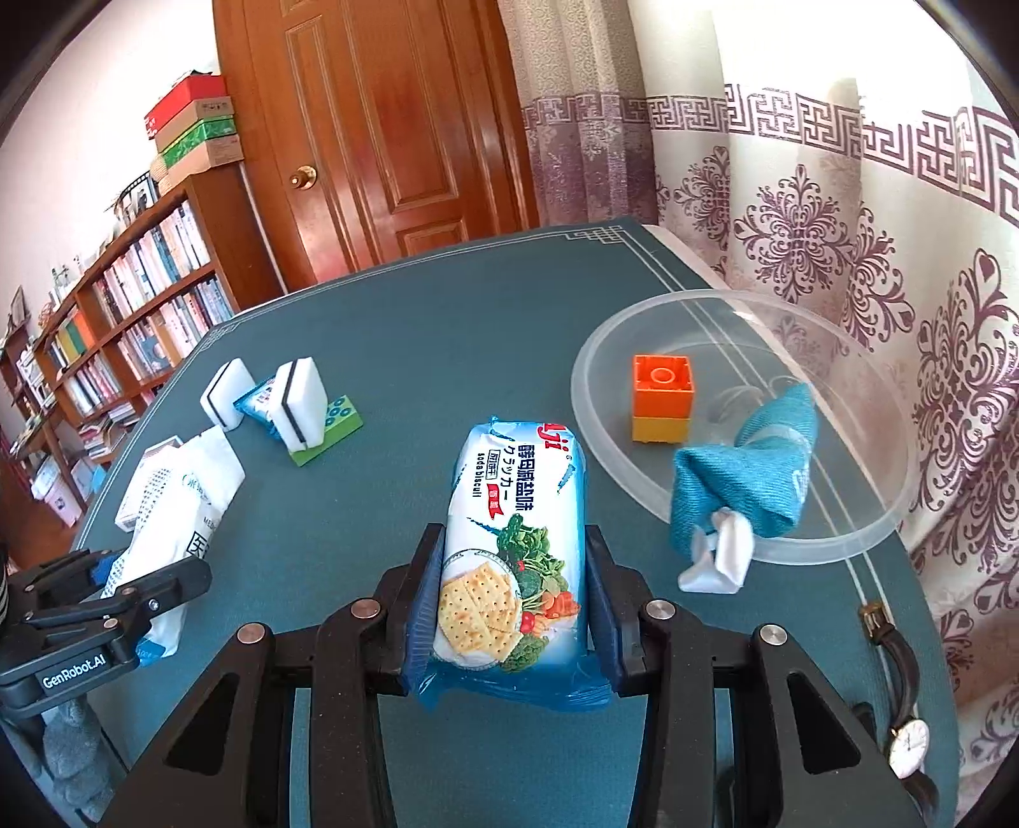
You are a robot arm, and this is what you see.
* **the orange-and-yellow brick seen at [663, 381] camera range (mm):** 193
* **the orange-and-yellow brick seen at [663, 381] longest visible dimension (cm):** 4.9
